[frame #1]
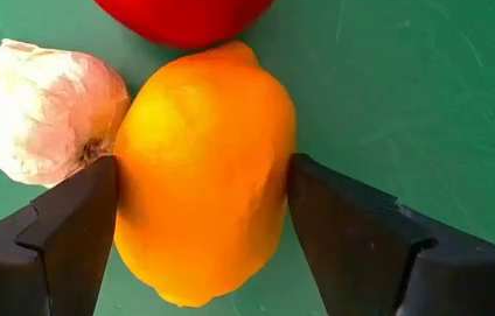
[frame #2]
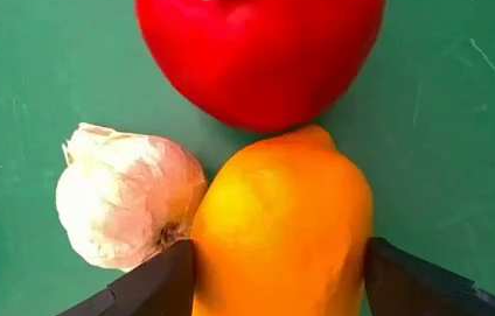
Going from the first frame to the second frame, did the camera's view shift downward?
no
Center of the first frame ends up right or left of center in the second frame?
right
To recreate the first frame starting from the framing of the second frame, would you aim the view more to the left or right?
right
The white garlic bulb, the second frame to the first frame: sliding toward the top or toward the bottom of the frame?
toward the top
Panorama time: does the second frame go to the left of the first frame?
yes
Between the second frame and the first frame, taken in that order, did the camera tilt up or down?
down
